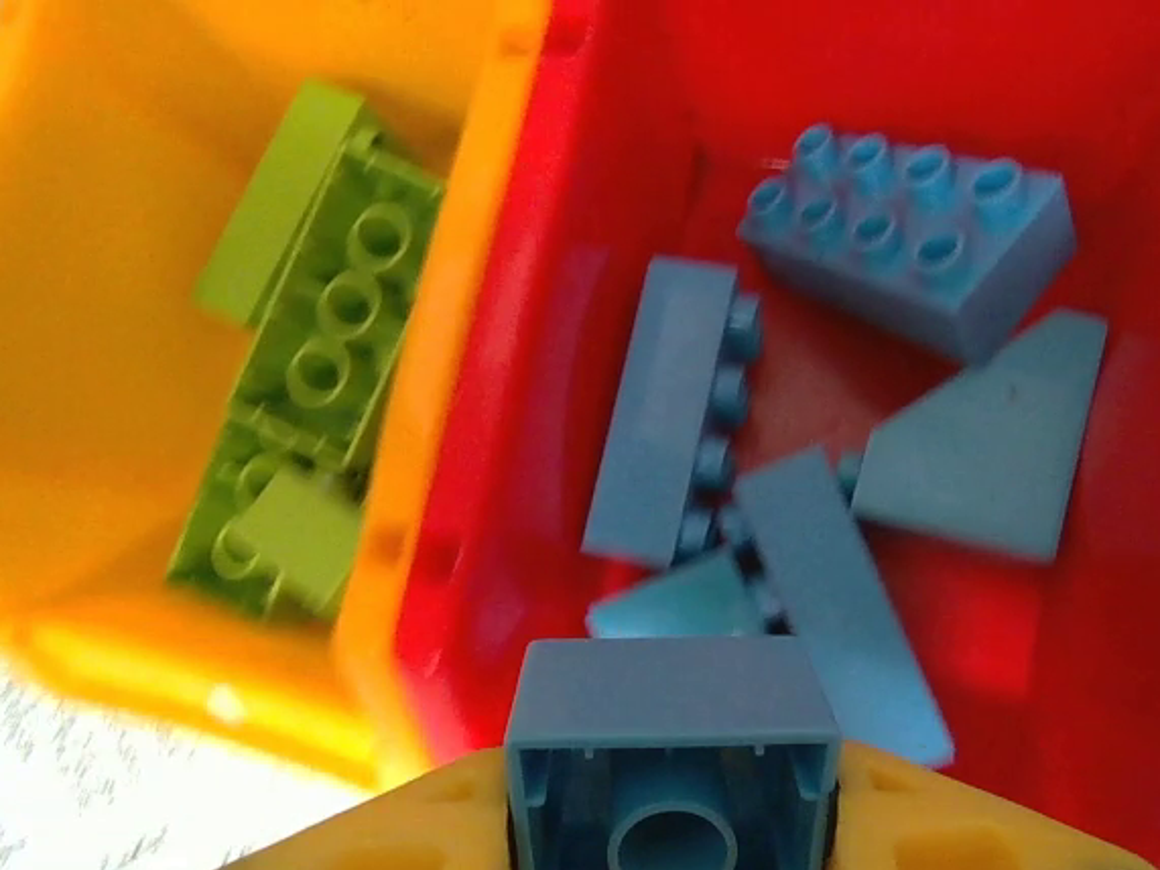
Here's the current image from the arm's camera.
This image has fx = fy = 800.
<question>Turning the picture 90 degrees clockwise into portrait, which half would hold the red plastic bin at (1112,681), the top or bottom?</question>
<answer>Bottom</answer>
<question>To move the yellow-orange bin at (143,110) toward the middle of the image, do I slide it right or left?</question>
<answer>Right</answer>
